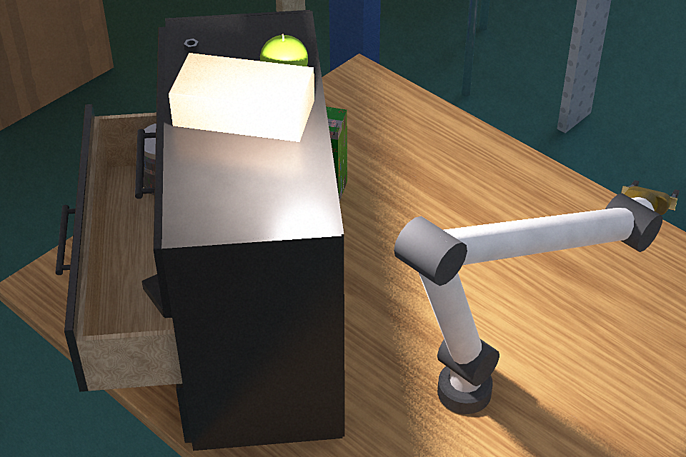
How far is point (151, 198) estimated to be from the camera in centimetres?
195.6

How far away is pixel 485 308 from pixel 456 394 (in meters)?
0.221

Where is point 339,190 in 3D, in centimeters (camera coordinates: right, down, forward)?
(-0.7, -6.9, 214.1)

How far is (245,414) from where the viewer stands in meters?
1.727

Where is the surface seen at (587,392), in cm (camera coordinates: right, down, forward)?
(38.2, 25.6, 185.2)

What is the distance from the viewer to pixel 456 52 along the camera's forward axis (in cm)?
402.1

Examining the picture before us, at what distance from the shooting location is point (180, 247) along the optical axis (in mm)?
1479

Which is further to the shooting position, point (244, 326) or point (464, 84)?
point (464, 84)

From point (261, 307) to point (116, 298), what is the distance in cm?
32.5

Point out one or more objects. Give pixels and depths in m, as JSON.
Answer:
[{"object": "box", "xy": [242, 97], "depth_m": 1.602}]

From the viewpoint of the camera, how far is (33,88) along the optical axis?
3743 millimetres

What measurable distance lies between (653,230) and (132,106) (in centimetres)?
237.2

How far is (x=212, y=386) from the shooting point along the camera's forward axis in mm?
1675

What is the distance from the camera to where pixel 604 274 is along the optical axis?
2034mm

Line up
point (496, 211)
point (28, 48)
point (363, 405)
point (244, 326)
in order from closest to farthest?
1. point (244, 326)
2. point (363, 405)
3. point (496, 211)
4. point (28, 48)

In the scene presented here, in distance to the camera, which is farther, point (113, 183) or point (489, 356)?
point (113, 183)

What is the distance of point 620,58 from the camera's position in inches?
157.14

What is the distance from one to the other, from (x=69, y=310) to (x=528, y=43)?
2.754 m
